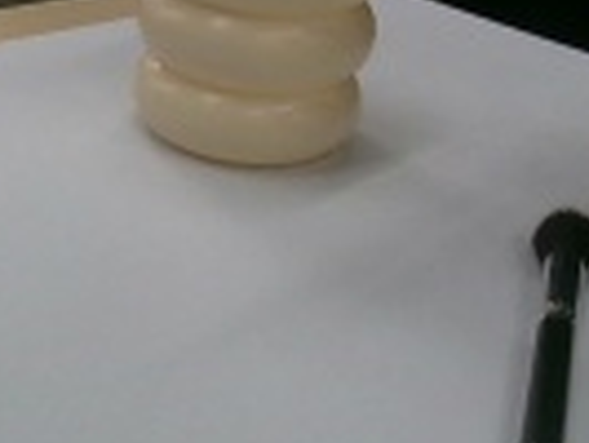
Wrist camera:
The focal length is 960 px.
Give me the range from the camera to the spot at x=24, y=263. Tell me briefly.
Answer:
Looking through the camera, the spot at x=24, y=263 is about 12.8in away.
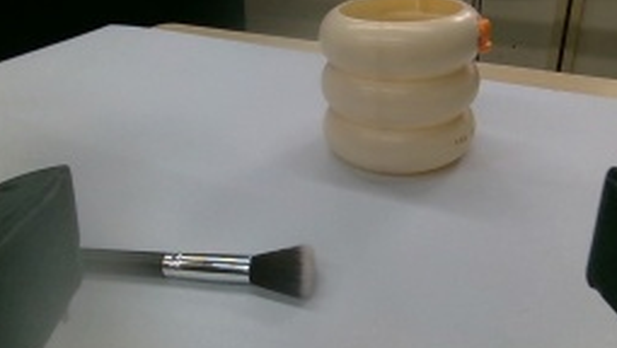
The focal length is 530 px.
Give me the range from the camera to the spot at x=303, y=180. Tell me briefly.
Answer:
Looking through the camera, the spot at x=303, y=180 is about 13.6in away.
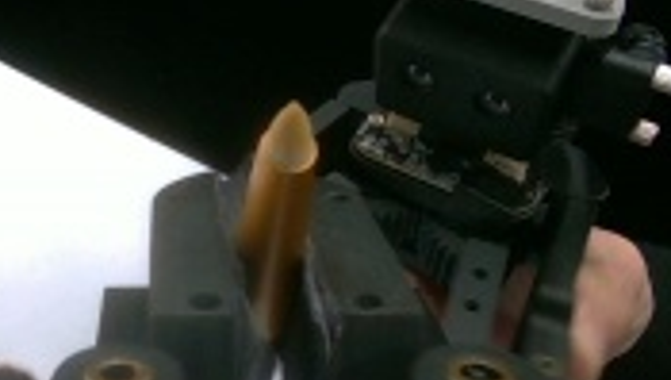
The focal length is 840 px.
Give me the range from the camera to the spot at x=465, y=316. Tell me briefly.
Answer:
Looking through the camera, the spot at x=465, y=316 is about 7.6in away.
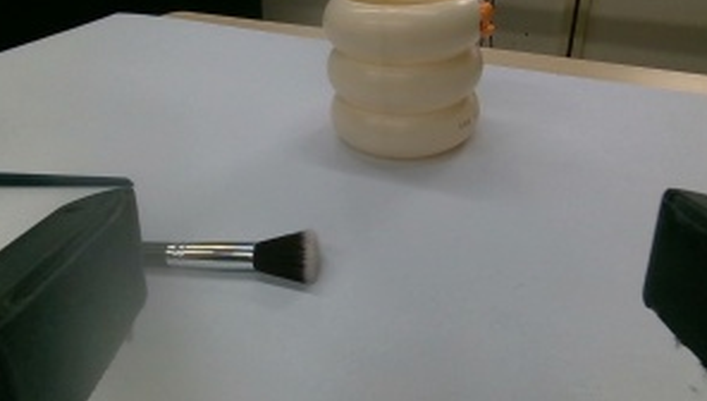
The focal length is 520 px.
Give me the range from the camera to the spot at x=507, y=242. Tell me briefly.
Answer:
Looking through the camera, the spot at x=507, y=242 is about 10.6in away.
